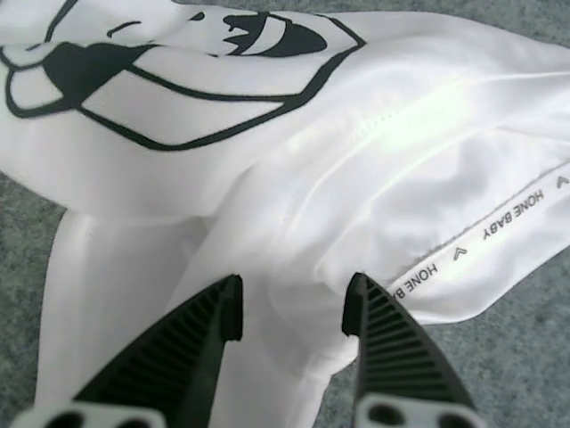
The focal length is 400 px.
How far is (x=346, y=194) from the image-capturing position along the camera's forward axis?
13.8cm

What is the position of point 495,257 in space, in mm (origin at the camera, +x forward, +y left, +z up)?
(155, -78, -16)

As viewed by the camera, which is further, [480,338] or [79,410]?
[480,338]

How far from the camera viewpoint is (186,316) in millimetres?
103

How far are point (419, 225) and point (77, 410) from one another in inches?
4.47

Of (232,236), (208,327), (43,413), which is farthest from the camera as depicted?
(232,236)

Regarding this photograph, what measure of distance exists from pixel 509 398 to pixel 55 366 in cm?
16.4

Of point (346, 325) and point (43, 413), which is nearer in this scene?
point (43, 413)

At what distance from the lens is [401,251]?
5.59 inches

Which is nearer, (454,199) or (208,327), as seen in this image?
(208,327)

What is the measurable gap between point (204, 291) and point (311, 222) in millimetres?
43

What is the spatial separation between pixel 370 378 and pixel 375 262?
2.38 inches

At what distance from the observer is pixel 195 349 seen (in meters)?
0.10

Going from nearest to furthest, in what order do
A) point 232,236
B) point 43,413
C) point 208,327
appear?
1. point 43,413
2. point 208,327
3. point 232,236

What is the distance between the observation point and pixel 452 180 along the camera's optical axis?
5.68 inches

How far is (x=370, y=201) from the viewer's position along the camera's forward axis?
14.1cm

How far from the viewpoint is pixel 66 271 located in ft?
0.48

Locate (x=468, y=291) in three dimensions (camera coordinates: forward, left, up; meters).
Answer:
(0.153, -0.067, -0.029)

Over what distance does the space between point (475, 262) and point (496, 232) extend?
0.01 m

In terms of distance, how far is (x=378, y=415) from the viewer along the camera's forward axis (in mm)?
73

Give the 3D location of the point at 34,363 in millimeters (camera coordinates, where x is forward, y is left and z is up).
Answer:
(151, 97, -56)

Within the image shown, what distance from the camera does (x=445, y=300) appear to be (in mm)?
152
